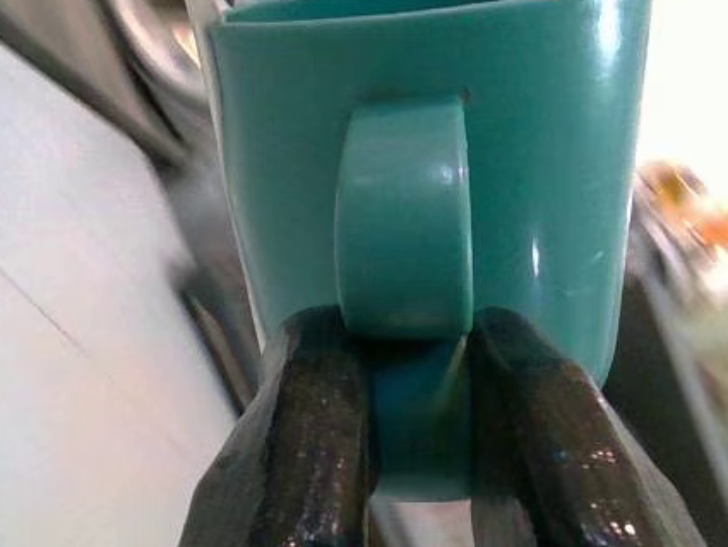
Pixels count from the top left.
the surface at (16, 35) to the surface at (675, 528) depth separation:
0.342m
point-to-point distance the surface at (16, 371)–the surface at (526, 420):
0.195m
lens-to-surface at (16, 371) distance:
0.215m
